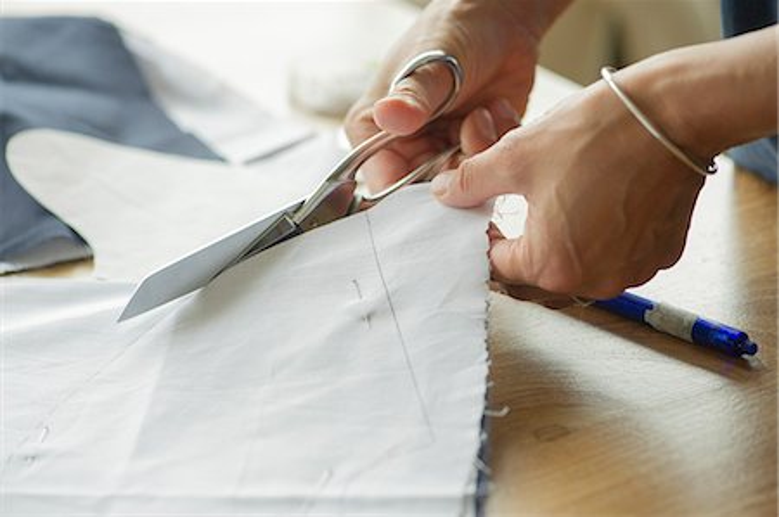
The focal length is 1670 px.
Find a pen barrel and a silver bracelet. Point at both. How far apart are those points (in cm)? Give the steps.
Pen barrel: at (681, 324), depth ≈ 82.4 cm
Silver bracelet: at (655, 128), depth ≈ 75.3 cm
Gap across the image ≈ 9.4 cm
Depth gap = 82.4 − 75.3 = 7.1 cm
Straight-line distance = √(gap across the image² + depth gap²) = √(9.4² + 7.1²) = 11.8 cm
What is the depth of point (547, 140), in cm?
78.1
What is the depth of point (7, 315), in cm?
86.8
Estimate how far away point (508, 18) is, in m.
1.014
